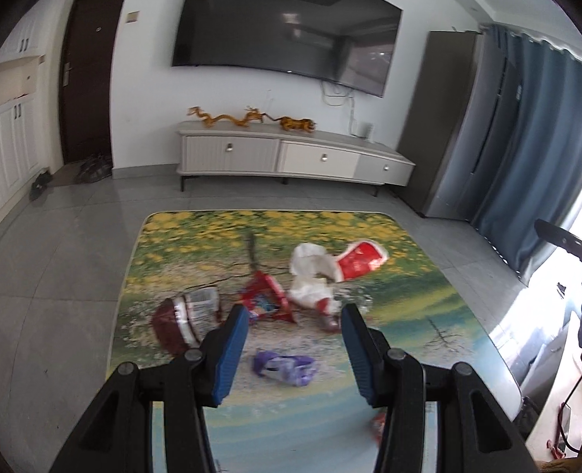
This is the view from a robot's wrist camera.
Is the separation between the surface at (430, 226) and the camera under 2.4 m? -> yes
Is the separation between the surface at (311, 66) and the camera under 3 m? -> yes
Is the separation between the surface at (403, 126) and the camera under 3 m? -> yes
Is the separation between the surface at (476, 238) and the camera under 2.9 m? -> yes
Is the separation between the surface at (191, 324) and the camera under 0.49 m? -> yes
Is the separation between the surface at (252, 306) and the camera under 0.1 m? -> no
